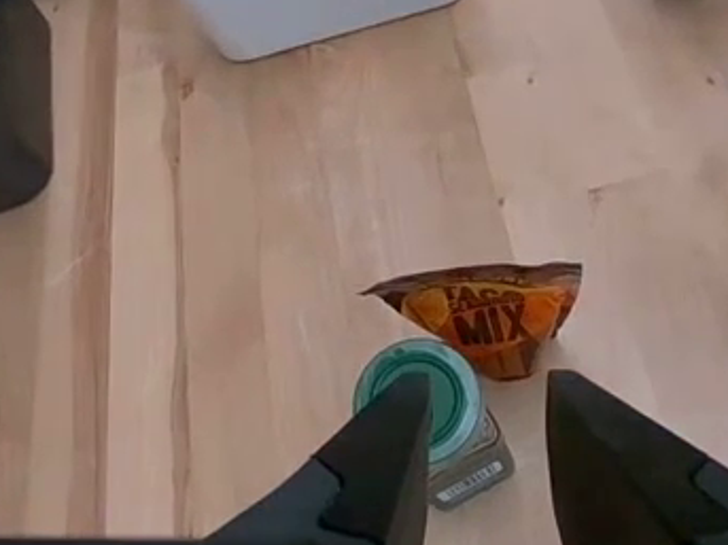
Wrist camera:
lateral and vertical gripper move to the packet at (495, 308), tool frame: 0.021 m to the right, then 0.059 m down
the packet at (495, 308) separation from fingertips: 0.184 m
